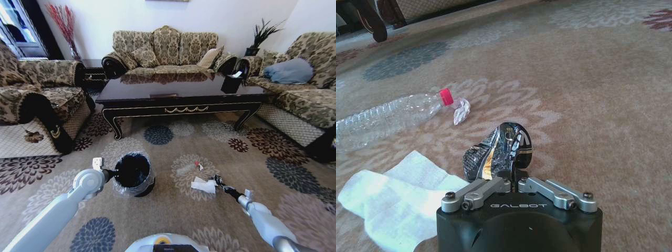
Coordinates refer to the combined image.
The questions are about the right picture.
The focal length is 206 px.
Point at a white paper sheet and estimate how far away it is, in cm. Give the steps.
Position in the image: (394, 196)
Opposite edges: (372, 239), (423, 156)
Size in the image = sqrt((423 - 372)^2 + (239 - 156)^2) = 97 px
Actual size: about 12.1 cm
Distance = focal length * actual size / size in the image = 206 * 12.1 / 97 = 25.7 cm
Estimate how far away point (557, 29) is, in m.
0.66
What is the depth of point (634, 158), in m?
0.23
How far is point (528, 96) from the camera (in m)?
0.39
